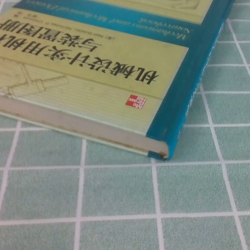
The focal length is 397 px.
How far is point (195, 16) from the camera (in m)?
0.414
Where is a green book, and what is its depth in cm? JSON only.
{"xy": [114, 43], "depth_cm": 36.4}
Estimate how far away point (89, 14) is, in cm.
40.1
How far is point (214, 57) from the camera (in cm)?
40.0
